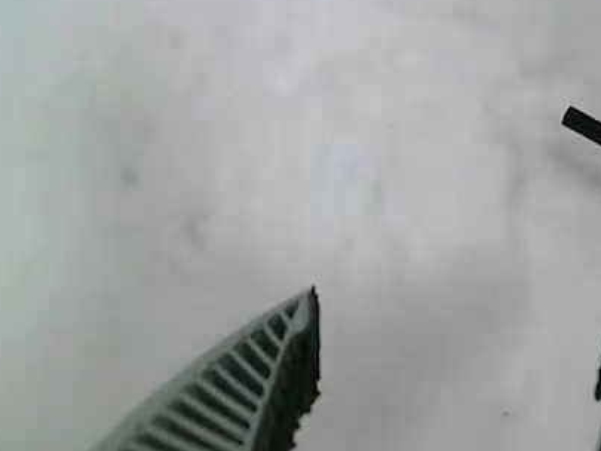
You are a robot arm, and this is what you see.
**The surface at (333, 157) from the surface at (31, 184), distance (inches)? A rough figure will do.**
3 inches

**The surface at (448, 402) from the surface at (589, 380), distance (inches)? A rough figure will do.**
1 inch

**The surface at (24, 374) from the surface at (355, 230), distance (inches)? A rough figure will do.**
4 inches

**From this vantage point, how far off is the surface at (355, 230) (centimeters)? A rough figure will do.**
15 centimeters

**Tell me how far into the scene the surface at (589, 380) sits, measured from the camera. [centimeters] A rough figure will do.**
13 centimeters

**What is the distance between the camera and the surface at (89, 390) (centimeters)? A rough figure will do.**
17 centimeters

